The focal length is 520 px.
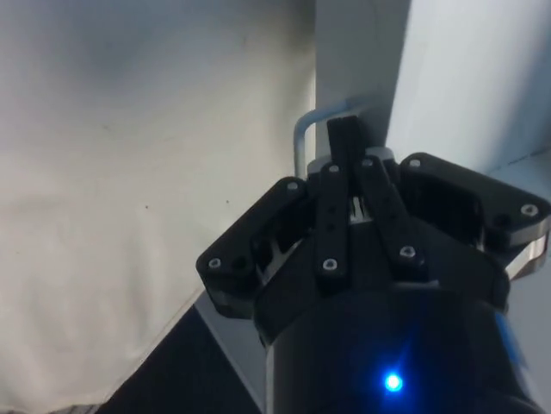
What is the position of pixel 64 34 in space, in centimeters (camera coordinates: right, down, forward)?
(-17.0, -14.5, 42.2)

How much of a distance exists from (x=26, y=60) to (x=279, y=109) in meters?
0.30

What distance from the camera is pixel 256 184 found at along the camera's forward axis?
0.72 m

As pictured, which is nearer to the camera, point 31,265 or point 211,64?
point 211,64

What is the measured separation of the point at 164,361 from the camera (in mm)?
1475

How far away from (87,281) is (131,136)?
8.79 inches

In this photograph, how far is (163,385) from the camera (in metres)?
1.42

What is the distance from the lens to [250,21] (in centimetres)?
51.9

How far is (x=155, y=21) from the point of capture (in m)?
0.46

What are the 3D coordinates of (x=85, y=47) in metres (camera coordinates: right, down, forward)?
(-0.160, -0.141, 0.441)

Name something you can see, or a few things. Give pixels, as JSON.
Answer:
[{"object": "small metal handle", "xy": [300, 141]}]

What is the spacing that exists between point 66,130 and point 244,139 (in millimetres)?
217

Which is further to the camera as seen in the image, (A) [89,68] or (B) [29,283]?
(B) [29,283]

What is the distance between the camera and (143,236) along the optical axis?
660 millimetres

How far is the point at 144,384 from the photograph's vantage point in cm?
140.1

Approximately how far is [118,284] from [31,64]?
35.0cm

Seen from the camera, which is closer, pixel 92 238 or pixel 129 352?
pixel 92 238

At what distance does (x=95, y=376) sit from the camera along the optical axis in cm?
83.9
